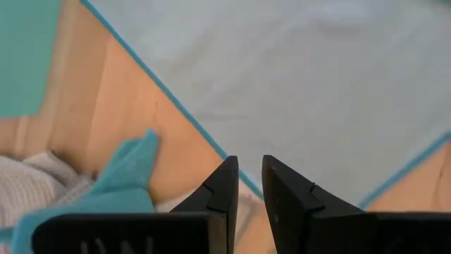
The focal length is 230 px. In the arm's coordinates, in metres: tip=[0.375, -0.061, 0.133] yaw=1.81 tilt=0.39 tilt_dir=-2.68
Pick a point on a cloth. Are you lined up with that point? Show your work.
Cloth: pixel (309, 78)
Going straight down, the gripper lands at: (249, 151)
Gap right in the image: about 0.062 m
Gap up in the image: about 0.076 m
Image right, in the arm's axes = (cos(yaw), sin(yaw)) = (cos(1.81), sin(1.81)) = (-0.237, 0.972)
Image up, in the arm's axes = (-sin(yaw), cos(yaw)) = (-0.972, -0.237)
Move = gap right * image right + gap up * image up = 0.062 * (-0.237, 0.972) + 0.076 * (-0.972, -0.237) = (-0.089, 0.042) m
Target = tip + move = (0.375, -0.061) + (-0.089, 0.042) = (0.286, -0.019) m
Length of the move = sqrt((-0.089)^2 + 0.042^2) = 0.098 m
Lined up (within 0.02 m)? 0.098 >= 0.02, so no
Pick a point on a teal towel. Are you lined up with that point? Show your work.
Teal towel: pixel (118, 195)
Going straight down, the gripper lands at: (249, 151)
Gap right in the image: about -0.141 m
Gap up in the image: about -0.048 m
Image right, in the arm's axes = (cos(yaw), sin(yaw)) = (cos(1.81), sin(1.81)) = (-0.237, 0.972)
Image up, in the arm's axes = (-sin(yaw), cos(yaw)) = (-0.972, -0.237)
Move = gap right * image right + gap up * image up = -0.141 * (-0.237, 0.972) + (-0.048) * (-0.972, -0.237) = (0.080, -0.126) m
Target = tip + move = (0.375, -0.061) + (0.080, -0.126) = (0.455, -0.187) m
Length of the move = sqrt(0.080^2 + (-0.126)^2) = 0.149 m
Lined up (within 0.02 m)? 0.149 >= 0.02, so no
